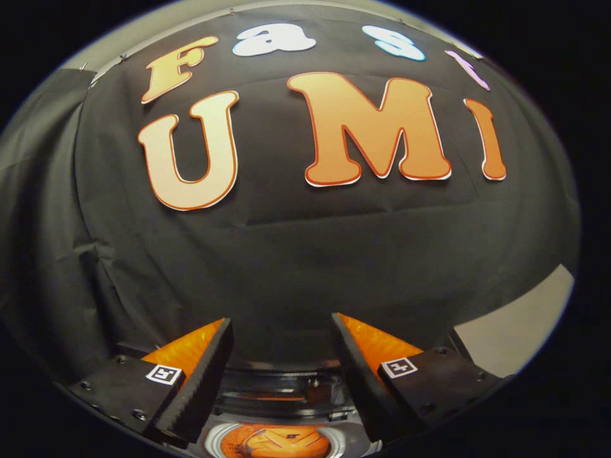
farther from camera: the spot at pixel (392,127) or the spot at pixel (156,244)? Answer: the spot at pixel (156,244)
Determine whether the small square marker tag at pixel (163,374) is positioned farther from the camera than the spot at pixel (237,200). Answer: no
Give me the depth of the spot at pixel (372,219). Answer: approx. 46 cm
